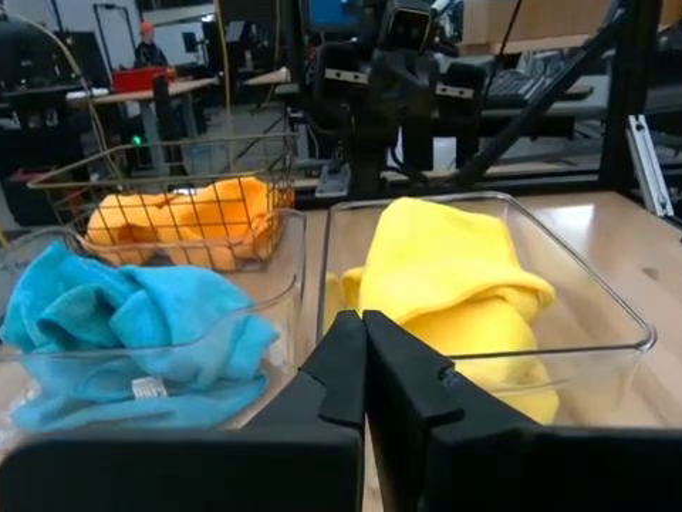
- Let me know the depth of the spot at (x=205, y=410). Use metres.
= 0.313
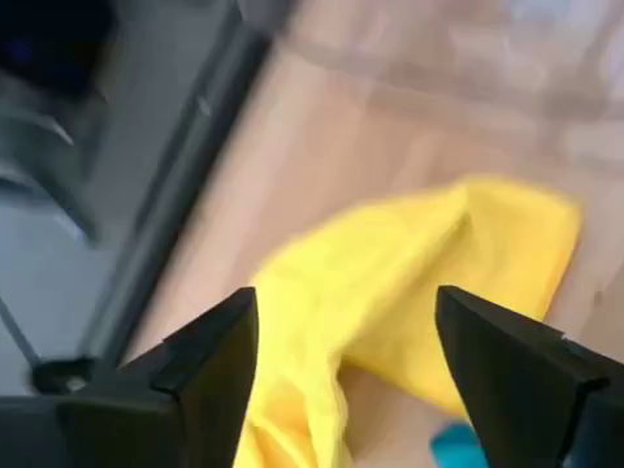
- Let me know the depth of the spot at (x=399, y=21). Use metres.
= 0.329
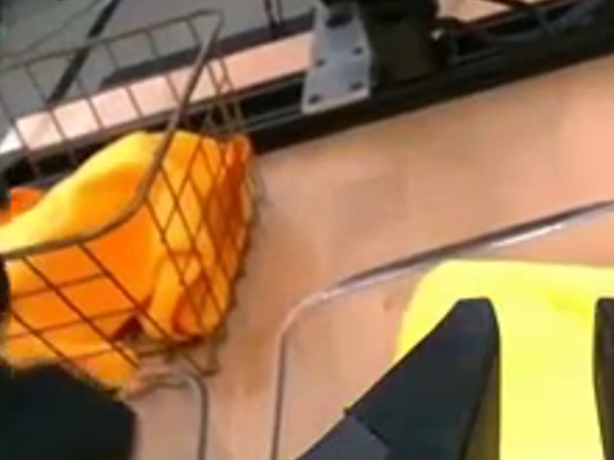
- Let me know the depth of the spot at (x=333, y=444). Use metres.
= 0.072
